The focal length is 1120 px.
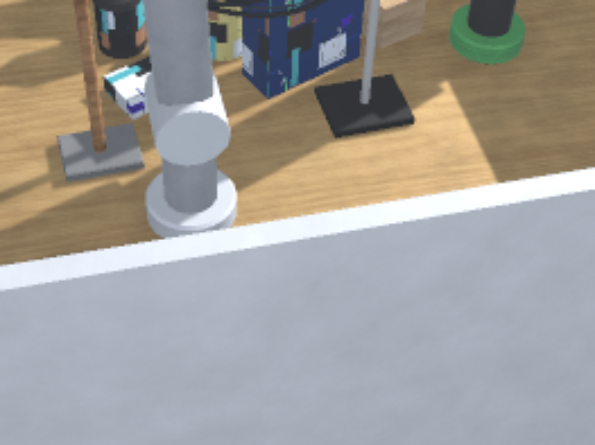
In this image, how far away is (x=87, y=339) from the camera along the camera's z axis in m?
0.786

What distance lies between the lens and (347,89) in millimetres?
1557

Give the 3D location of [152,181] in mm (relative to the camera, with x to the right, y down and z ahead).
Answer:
(-180, -51, 1404)

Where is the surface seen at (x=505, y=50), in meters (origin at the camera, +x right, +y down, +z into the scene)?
(0.301, -0.249, 1.605)

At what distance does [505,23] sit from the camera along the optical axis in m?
1.599

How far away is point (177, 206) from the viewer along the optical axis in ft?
4.476

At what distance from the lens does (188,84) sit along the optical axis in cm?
121.1

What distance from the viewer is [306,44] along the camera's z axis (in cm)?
152.8

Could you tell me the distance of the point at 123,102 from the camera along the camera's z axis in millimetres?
1521

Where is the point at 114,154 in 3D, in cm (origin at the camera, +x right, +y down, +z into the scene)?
(-23.7, -8.8, 145.9)

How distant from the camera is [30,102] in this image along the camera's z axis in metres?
1.538

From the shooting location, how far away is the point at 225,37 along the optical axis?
1.568 meters
